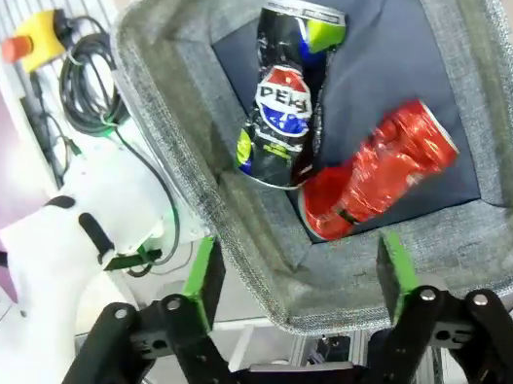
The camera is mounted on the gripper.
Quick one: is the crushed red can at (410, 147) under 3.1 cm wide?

Nope

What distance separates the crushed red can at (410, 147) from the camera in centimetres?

22.6 cm

